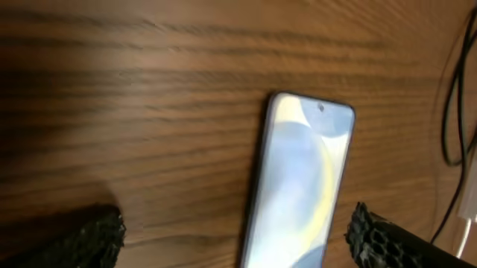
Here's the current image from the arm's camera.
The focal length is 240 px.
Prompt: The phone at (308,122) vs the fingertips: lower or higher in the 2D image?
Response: Higher

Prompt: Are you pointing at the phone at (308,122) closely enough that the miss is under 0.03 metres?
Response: No

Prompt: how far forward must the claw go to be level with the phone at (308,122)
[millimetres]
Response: 55 millimetres

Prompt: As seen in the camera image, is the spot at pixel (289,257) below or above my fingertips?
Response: Below

